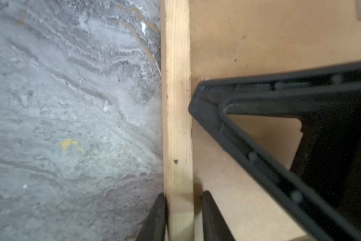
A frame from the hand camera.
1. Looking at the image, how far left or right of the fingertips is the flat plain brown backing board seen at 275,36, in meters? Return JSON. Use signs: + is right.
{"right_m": 0.070}
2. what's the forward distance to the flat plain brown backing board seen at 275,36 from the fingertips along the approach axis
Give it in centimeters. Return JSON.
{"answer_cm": 6.2}
